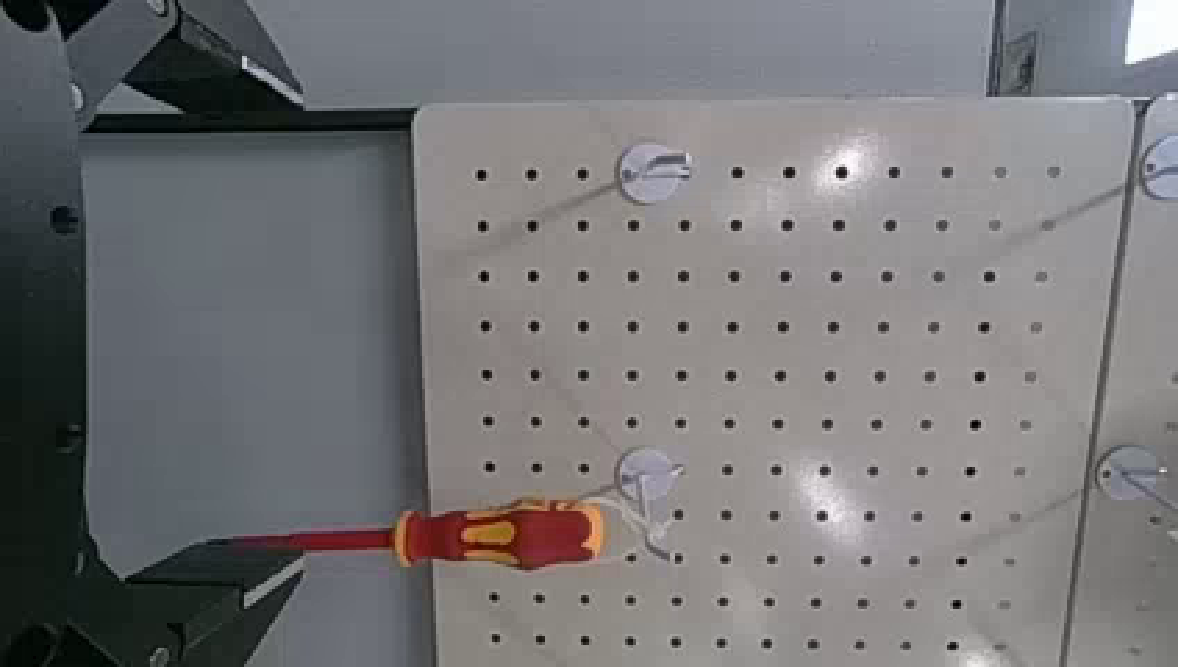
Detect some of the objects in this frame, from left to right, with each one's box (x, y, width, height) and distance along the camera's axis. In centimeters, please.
white pegboard: [414, 100, 720, 567], 34.7 cm
white hook: [614, 447, 72, 114], 36.3 cm
white hook: [617, 142, 75, 64], 33.8 cm
white pegboard: [1070, 97, 108, 570], 36.6 cm
white hook: [1097, 445, 81, 69], 35.3 cm

